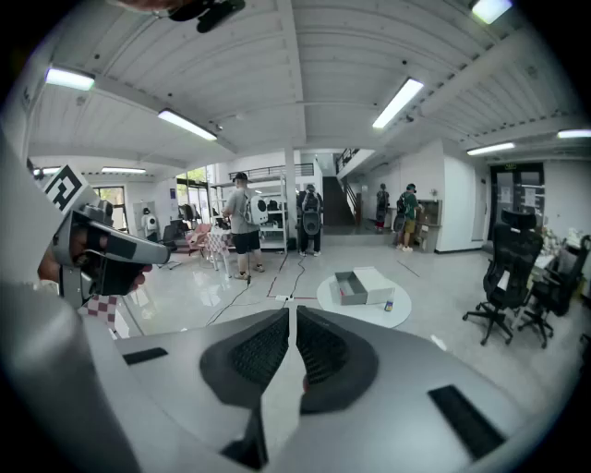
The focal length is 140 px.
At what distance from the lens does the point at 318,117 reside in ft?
7.08

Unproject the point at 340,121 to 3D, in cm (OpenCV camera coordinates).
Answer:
(91.4, -237.8, 224.6)

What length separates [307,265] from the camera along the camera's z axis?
2.53 metres

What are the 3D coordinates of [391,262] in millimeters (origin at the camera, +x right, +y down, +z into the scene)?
(1867, 453, 2351)

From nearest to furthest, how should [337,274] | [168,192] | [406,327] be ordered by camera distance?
[337,274] → [406,327] → [168,192]

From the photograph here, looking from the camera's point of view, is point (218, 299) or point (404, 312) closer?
point (404, 312)

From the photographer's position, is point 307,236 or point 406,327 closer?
point 406,327

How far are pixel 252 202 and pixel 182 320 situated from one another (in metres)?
1.66

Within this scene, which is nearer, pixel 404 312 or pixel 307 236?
pixel 404 312

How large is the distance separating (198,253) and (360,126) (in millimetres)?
5065

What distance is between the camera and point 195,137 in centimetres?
212.4

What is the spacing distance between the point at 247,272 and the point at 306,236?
4.731 feet

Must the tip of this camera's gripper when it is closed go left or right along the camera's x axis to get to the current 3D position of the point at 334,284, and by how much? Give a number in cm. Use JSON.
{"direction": "right", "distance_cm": 24.0}

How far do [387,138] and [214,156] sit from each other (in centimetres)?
447.3

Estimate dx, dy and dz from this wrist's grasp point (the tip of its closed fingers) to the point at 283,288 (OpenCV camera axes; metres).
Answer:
(-0.143, 0.624, 1.738)

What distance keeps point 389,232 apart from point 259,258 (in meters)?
3.65

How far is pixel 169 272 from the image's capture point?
2287mm

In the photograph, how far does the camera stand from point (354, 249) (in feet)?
10.61

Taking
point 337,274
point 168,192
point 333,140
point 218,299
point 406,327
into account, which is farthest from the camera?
point 168,192

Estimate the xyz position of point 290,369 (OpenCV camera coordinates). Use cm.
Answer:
(-3.4, 97.3, 82.0)

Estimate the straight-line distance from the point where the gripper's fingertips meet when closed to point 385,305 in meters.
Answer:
0.64

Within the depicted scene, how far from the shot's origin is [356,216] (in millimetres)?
5166

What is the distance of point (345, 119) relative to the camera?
216.2cm

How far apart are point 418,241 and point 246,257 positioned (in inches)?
157.60

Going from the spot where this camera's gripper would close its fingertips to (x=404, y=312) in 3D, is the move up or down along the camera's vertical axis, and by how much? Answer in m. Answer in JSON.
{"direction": "down", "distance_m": 0.275}

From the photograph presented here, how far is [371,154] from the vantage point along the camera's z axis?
344.3 centimetres

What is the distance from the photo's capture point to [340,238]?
3608mm
